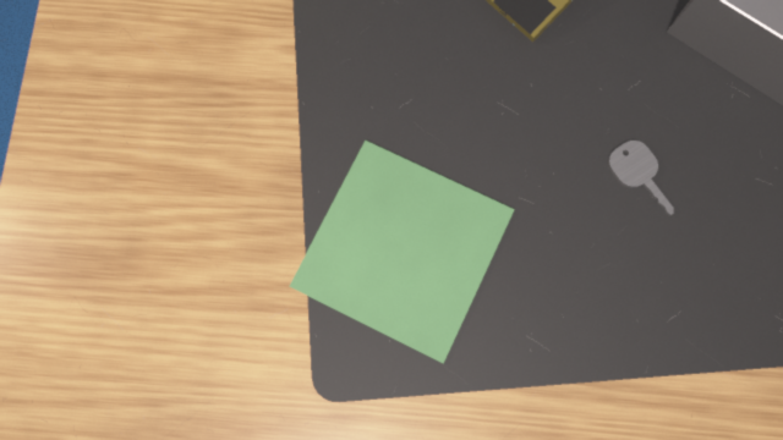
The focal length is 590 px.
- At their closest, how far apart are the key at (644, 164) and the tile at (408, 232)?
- 2.7 in
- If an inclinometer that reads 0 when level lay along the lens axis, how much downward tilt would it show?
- 79°
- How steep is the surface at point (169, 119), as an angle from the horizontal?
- 0°
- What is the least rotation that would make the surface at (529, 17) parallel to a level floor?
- 14°
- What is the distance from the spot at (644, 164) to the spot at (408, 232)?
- 6.1 in
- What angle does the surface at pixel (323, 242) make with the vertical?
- 90°
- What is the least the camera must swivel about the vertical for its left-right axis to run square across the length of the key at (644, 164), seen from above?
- 28°
